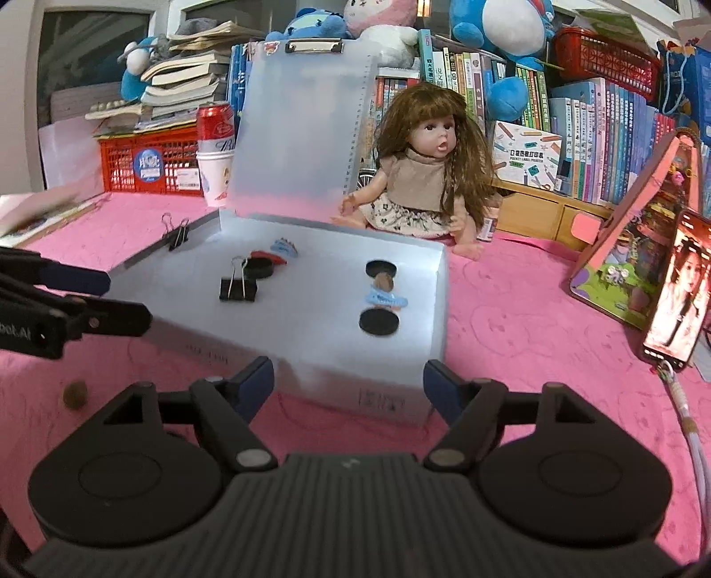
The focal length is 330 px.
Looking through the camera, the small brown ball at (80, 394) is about 16 centimetres away.
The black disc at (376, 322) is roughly 3 centimetres across.
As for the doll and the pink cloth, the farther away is the doll.
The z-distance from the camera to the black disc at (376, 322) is 28 centimetres.
